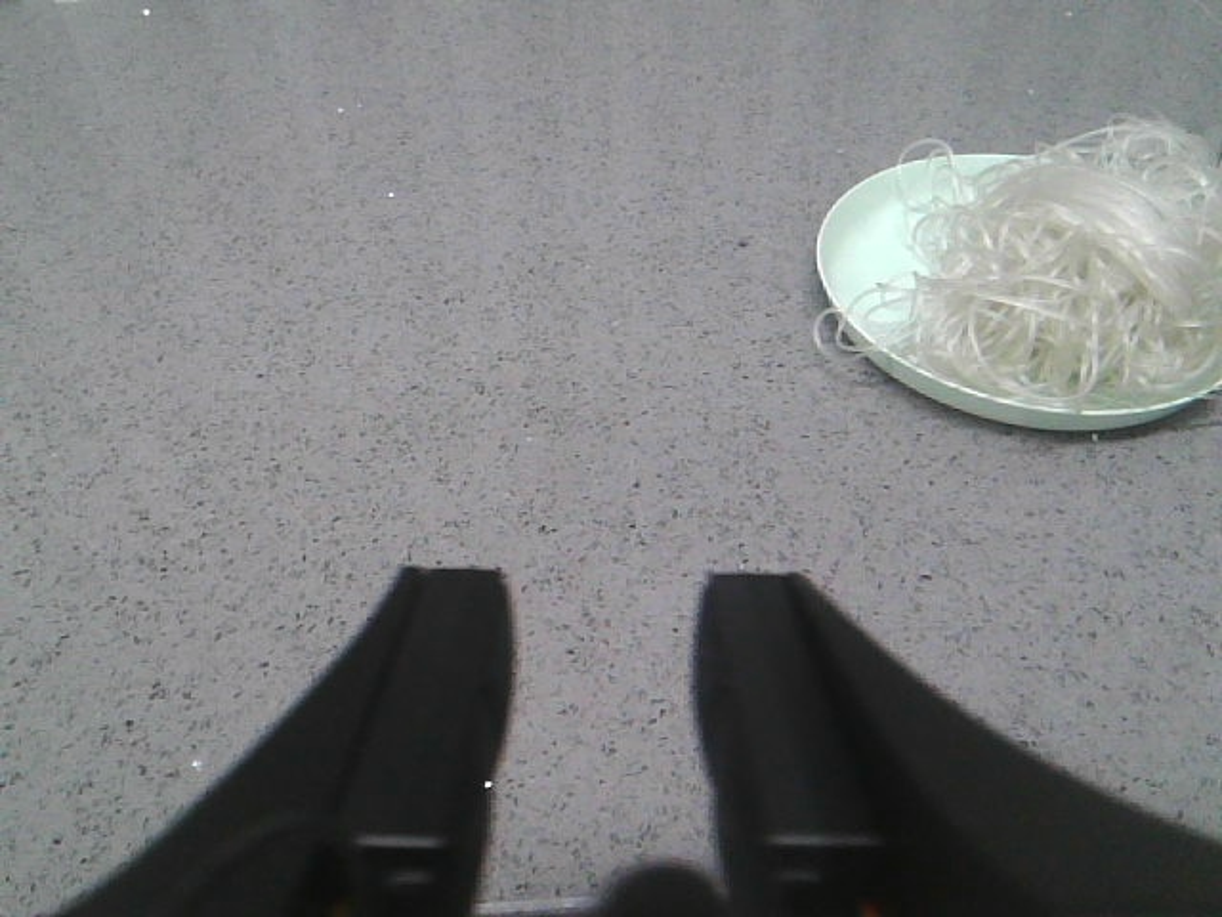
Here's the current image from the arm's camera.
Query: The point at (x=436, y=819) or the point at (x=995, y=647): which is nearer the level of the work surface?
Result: The point at (x=995, y=647)
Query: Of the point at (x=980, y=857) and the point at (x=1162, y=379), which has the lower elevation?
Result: The point at (x=1162, y=379)
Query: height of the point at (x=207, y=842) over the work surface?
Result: 20.7 centimeters
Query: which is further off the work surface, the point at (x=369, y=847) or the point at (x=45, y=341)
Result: The point at (x=369, y=847)
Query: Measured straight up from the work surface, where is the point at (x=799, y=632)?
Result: 18.7 centimeters
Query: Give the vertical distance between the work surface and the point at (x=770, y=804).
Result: 19.8 centimeters
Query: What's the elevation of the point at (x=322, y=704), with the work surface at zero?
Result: 19.9 centimeters
